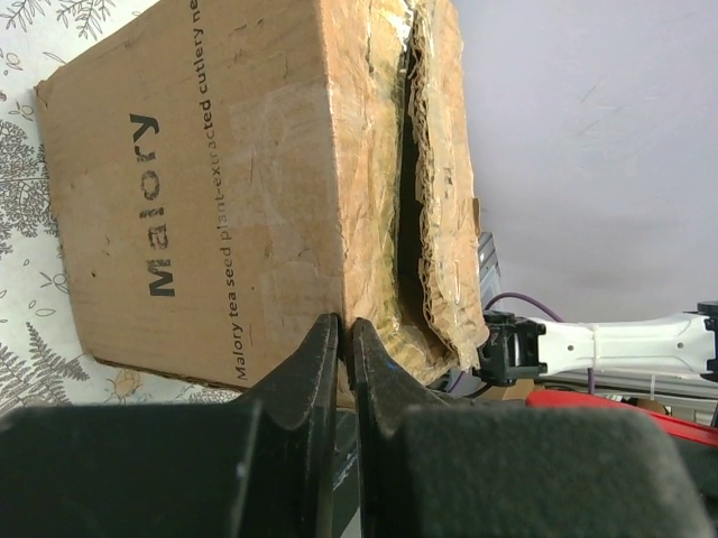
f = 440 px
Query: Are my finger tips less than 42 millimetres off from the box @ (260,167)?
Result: no
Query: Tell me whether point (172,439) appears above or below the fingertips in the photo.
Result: below
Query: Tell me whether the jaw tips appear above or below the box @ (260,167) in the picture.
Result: below
